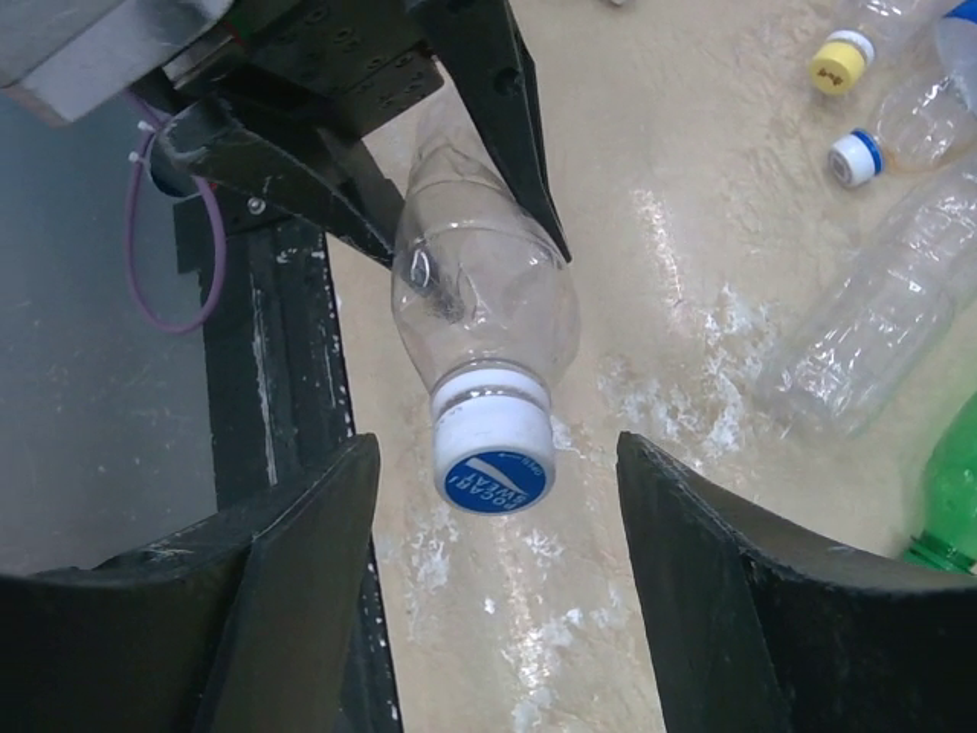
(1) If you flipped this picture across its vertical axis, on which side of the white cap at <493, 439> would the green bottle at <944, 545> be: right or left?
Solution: Left
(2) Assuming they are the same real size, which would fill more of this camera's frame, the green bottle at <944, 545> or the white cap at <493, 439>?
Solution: The white cap
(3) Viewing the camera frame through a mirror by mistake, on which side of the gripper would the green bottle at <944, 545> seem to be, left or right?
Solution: Left
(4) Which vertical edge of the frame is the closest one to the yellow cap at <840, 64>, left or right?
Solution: Right
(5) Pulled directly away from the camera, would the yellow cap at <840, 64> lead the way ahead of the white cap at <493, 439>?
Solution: Yes
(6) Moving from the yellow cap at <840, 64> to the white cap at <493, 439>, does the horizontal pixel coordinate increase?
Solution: No
